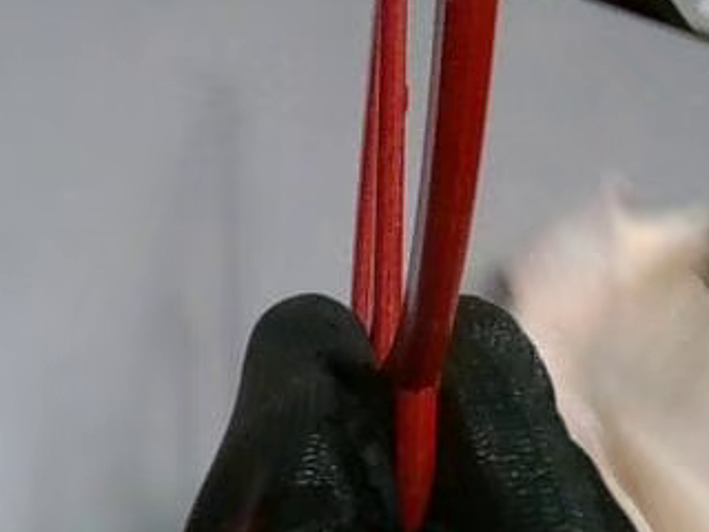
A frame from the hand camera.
Query: Check which of point (189, 304) and point (136, 158) is farther from the camera. Tell me briefly.
Result: Of the two, point (189, 304) and point (136, 158), the farther is point (136, 158).
Query: From where the camera is, is point (103, 293) the more distant one compared to point (439, 468)?
Result: yes
Query: depth of point (198, 349)
A rough figure will do. Tell me briefly.
Result: From where the picture was taken, point (198, 349) is about 272 mm away.
Query: Is point (54, 5) nearer the camera than point (156, 229) is?
Result: no
Query: What's the straight distance from point (136, 158) over to point (189, 304)? A rough figure will do. Tell me briefly.
Result: Measured point to point, point (136, 158) and point (189, 304) are 82 mm apart.
Query: How much is the distance from point (103, 293) to point (439, 468)? A rough figure will do. Tell me briefly.
Result: From point (103, 293) to point (439, 468) it is 227 mm.
Query: Say how far point (54, 5) is from point (198, 349). A rough figure will do. Tell me briefly.
Result: The segment joining point (54, 5) and point (198, 349) has a length of 228 mm.
